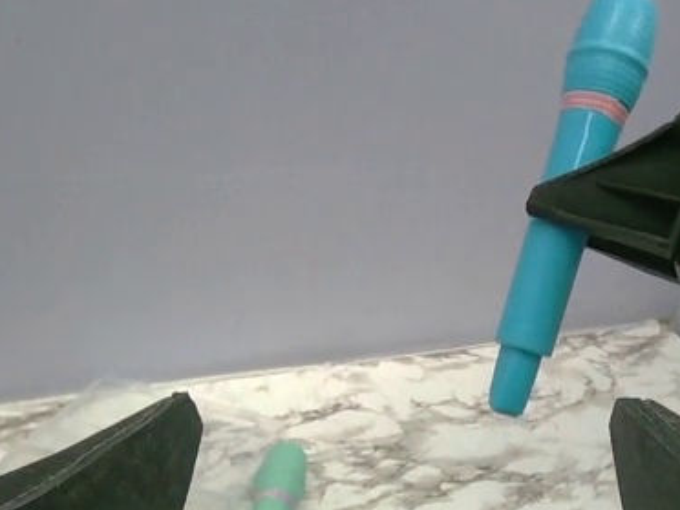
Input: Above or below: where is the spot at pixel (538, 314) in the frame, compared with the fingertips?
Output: above
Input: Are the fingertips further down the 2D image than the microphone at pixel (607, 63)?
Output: yes
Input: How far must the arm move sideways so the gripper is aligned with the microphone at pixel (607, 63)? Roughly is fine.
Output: 94 mm to the right
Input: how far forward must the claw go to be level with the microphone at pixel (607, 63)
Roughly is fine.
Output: 261 mm
